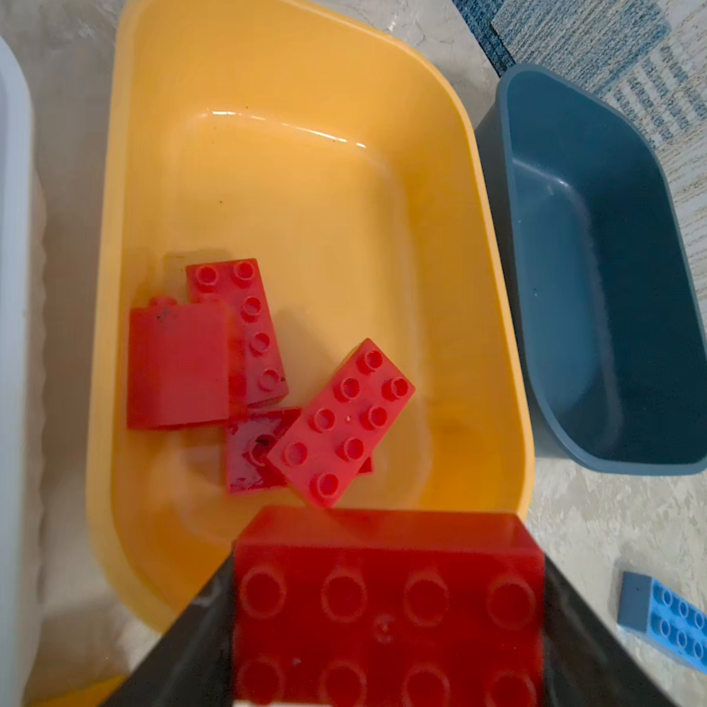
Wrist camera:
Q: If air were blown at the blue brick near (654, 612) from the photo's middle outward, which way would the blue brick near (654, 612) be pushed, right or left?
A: right
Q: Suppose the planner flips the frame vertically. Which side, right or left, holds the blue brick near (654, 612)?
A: right
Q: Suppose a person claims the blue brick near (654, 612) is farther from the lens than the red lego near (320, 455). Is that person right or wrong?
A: right
